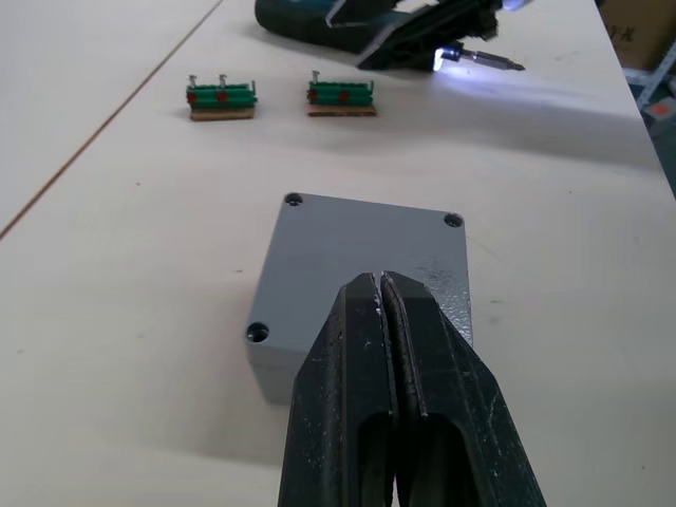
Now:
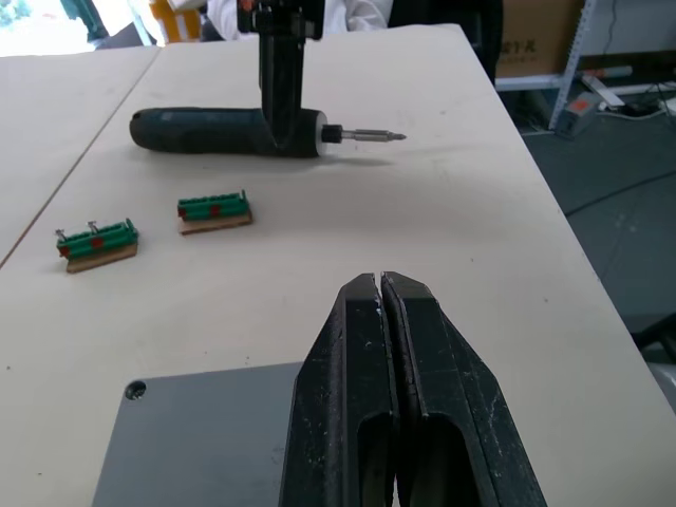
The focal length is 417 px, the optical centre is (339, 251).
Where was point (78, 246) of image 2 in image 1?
[205, 96]
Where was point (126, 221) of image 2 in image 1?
[251, 83]
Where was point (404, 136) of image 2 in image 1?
[522, 68]
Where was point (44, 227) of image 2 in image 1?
[166, 78]
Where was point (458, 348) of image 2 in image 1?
on the gripper
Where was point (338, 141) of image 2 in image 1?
[456, 59]
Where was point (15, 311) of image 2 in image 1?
[141, 141]
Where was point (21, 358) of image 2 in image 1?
[149, 180]
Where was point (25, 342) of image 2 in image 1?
[152, 168]
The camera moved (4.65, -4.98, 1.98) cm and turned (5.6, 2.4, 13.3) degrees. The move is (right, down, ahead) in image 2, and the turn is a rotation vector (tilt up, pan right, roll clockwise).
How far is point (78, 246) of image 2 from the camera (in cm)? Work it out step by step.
In image 1: (205, 96)
Lens distortion: small
Without the rotation = (205, 96) rotated by (-5.6, -2.4, -13.3) degrees = (162, 175)
Disparity in x = 162 − 78 = 84 px
Pixels from centre = 162 − 339 = -177 px
Depth = (focal length × move right − pixels from centre × move ahead) ÷ disparity = (417 × 4.65 − (-177) × 1.98) ÷ 84 = (1939.05 − (-350.46)) ÷ 84 = 2289.51 ÷ 84 = 27.3 cm
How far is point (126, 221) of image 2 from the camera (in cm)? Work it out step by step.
In image 1: (251, 83)
Lens distortion: small
Without the rotation = (251, 83) rotated by (-5.6, -2.4, -13.3) degrees = (205, 153)
Disparity in x = 205 − 126 = 79 px
Pixels from centre = 205 − 339 = -134 px
Depth = (focal length × move right − pixels from centre × move ahead) ÷ disparity = (417 × 4.65 − (-134) × 1.98) ÷ 79 = (1939.05 − (-265.32)) ÷ 79 = 2204.37 ÷ 79 = 27.9 cm
